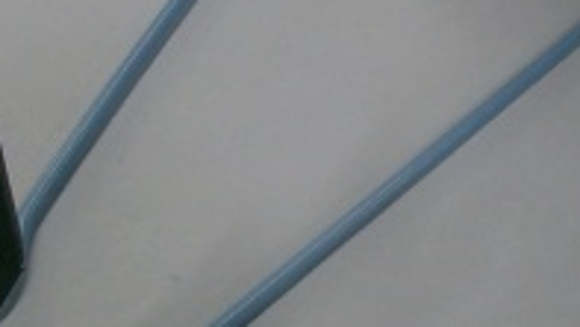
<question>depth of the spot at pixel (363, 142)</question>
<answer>170 millimeters</answer>
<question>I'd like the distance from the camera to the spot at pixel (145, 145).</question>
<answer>163 millimeters</answer>
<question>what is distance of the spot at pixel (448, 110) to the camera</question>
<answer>179 millimeters</answer>
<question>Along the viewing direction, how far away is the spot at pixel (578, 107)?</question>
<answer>184 millimeters</answer>
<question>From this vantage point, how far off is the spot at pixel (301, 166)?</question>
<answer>165 millimeters</answer>
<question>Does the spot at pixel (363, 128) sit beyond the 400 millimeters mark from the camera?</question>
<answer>No</answer>
